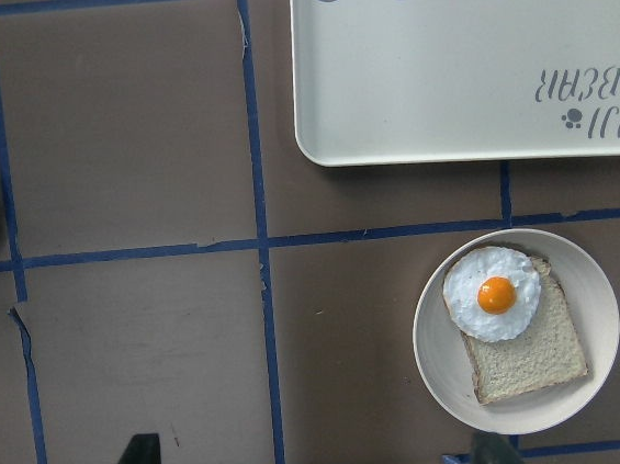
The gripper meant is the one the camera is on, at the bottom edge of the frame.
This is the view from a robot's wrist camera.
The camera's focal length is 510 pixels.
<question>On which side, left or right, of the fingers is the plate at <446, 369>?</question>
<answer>right</answer>
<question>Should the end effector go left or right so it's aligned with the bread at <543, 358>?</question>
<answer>right</answer>
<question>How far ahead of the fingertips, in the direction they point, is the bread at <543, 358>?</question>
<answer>about 0.326 m</answer>
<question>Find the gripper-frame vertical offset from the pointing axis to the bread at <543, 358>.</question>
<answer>0.070 m down</answer>
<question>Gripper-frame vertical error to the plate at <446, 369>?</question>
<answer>0.083 m down</answer>
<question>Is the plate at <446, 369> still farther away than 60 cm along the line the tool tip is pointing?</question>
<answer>nope</answer>
